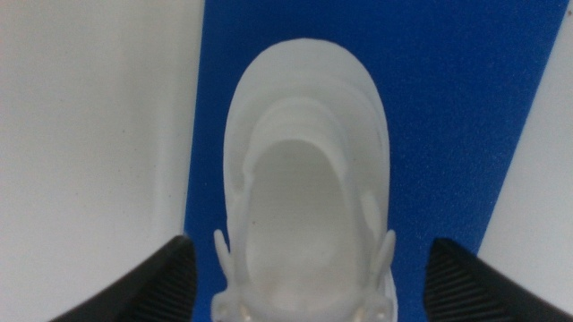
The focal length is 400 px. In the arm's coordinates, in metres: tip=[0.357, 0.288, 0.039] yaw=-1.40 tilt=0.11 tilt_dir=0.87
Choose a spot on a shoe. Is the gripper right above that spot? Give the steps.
Shoe: pixel (304, 179)
Spot straight below the gripper: (306, 244)
Offset right in the picture ≈ -0.001 m
Offset up in the picture ≈ 0.023 m
Picture right, in the arm's axes = (cos(yaw), sin(yaw)) = (cos(-1.40), sin(-1.40)) = (0.170, -0.985)
Picture up, in the arm's axes = (-sin(yaw), cos(yaw)) = (0.985, 0.170)
Move = offset right · picture right + offset up · picture up = -0.001 · (0.170, -0.985) + 0.023 · (0.985, 0.170) = (0.022, 0.005) m
New position = tip + move = (0.357, 0.288) + (0.022, 0.005) = (0.379, 0.293) m
Distance to move = √(0.022² + 0.005²) = 0.023 m
Lined up (within 0.02 m)? 0.023 ≥ 0.02, so no
